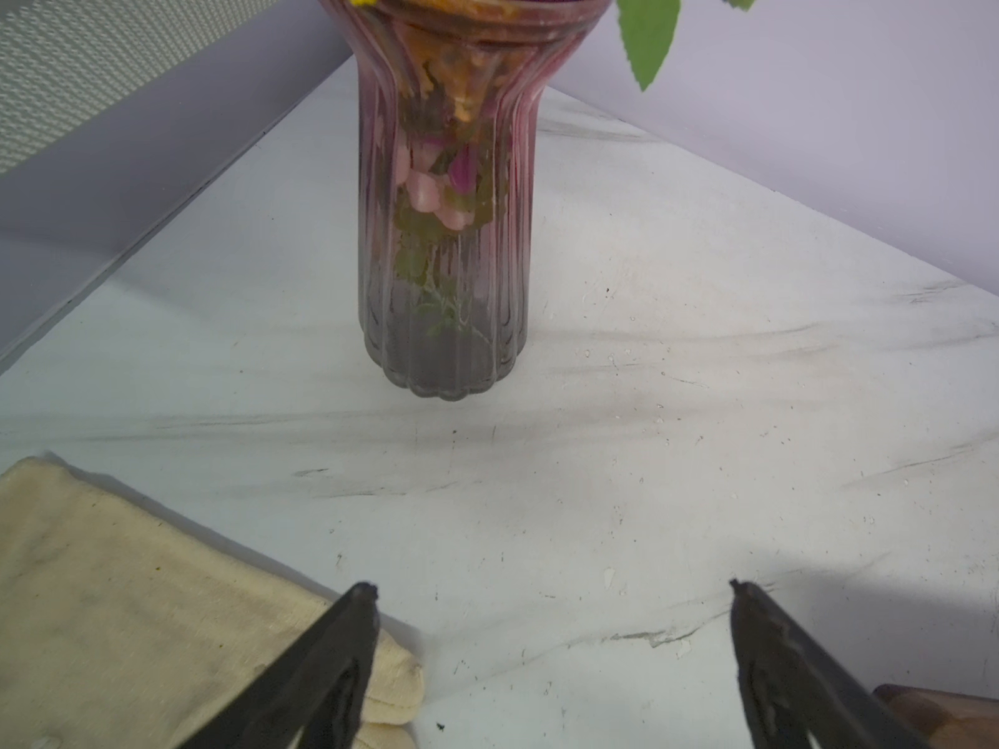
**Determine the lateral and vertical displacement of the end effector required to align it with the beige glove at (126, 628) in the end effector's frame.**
Left 7.5 inches, then down 3.6 inches

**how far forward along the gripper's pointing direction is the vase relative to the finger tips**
2.8 inches

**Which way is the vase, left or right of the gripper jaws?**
Left

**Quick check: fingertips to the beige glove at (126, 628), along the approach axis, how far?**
2.2 inches

